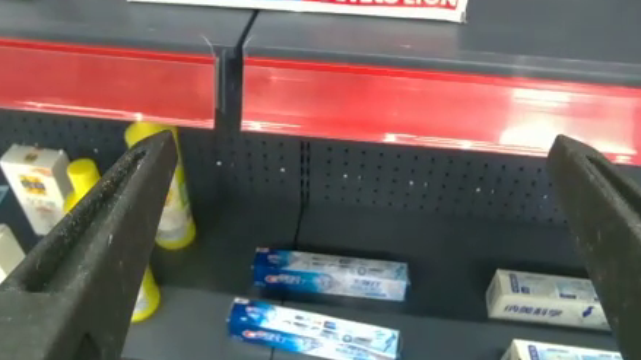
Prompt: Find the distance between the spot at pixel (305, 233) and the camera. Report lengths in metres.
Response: 0.703

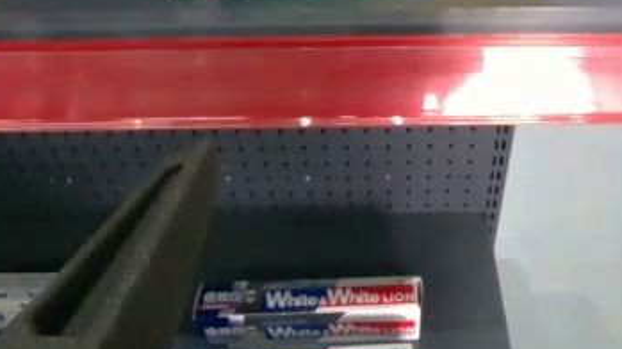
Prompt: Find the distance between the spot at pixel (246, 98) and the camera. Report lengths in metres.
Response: 0.272

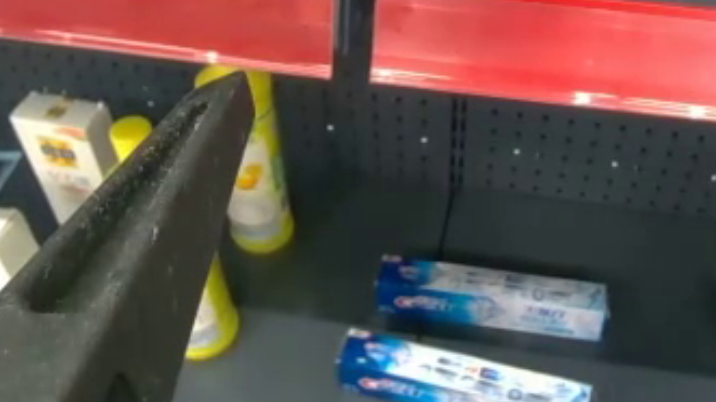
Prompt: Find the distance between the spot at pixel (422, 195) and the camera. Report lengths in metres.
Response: 0.734

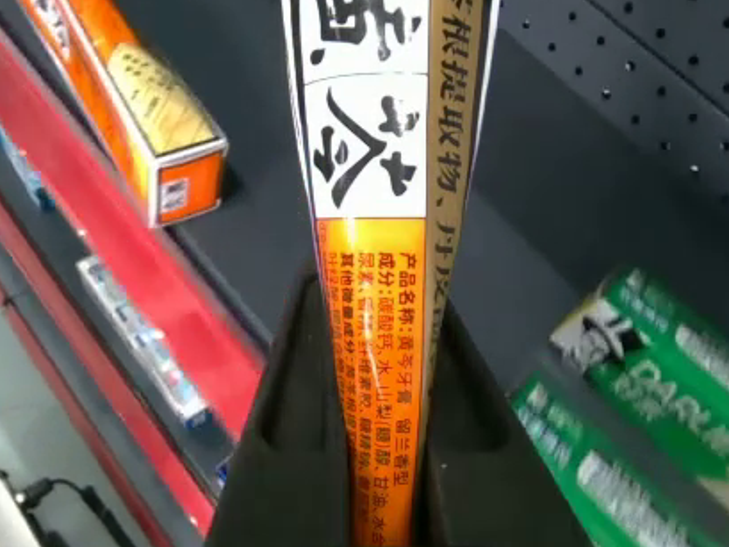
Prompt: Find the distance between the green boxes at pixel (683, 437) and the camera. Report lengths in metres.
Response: 0.277

